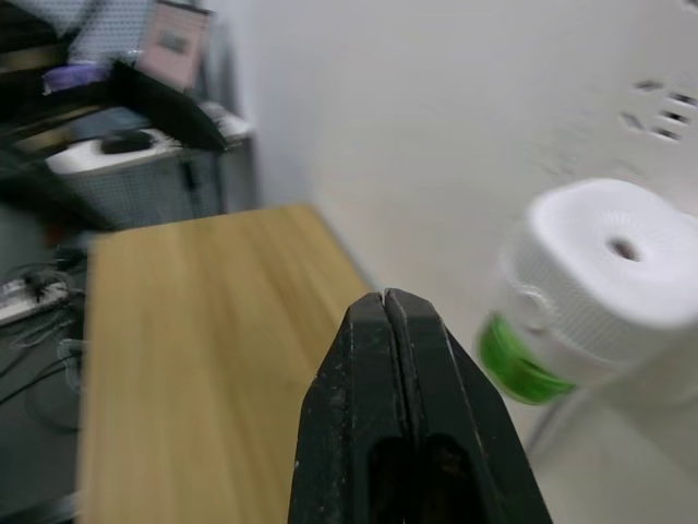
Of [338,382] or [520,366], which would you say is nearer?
[338,382]

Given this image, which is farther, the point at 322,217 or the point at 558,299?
the point at 322,217

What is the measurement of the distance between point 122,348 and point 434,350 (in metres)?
0.430

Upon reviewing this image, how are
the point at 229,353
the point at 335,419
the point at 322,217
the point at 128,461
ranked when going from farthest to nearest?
the point at 322,217, the point at 229,353, the point at 128,461, the point at 335,419

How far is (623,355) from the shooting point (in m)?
0.126

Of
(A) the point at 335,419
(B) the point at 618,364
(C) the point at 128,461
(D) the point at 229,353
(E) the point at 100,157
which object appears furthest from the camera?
(E) the point at 100,157

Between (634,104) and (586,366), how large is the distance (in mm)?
132

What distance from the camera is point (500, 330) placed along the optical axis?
0.544 ft

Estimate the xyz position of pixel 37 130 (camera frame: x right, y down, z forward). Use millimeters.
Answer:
(-142, -60, 193)

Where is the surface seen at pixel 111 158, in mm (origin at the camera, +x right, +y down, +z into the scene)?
(-488, -213, 873)

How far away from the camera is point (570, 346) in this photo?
133mm

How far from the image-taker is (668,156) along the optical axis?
161mm

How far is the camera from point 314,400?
0.217 feet

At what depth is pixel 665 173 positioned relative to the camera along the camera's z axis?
0.162m

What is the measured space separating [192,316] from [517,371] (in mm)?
379

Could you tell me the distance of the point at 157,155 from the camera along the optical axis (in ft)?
2.951

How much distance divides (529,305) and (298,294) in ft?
1.241

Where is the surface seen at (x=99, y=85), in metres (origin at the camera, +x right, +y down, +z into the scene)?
(-0.122, -0.087, 0.207)

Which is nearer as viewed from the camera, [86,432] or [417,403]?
[417,403]

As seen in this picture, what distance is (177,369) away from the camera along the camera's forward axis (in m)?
0.404

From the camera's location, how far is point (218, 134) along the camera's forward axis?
7.98 inches

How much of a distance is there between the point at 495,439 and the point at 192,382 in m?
0.381
